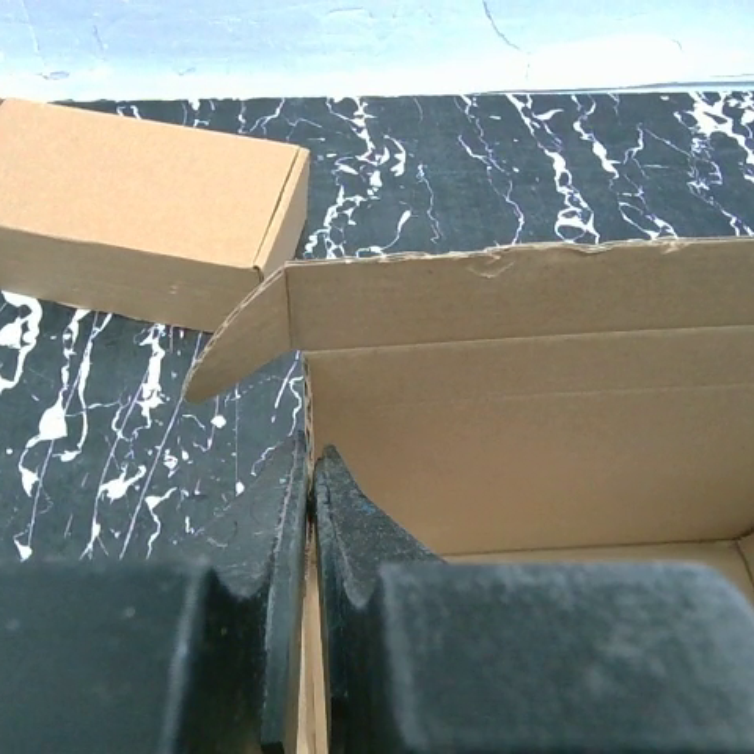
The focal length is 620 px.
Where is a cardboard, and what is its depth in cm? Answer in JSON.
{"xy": [135, 219], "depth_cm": 30.0}
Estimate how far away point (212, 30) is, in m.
0.416
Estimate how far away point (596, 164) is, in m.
0.407
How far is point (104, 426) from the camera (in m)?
0.298
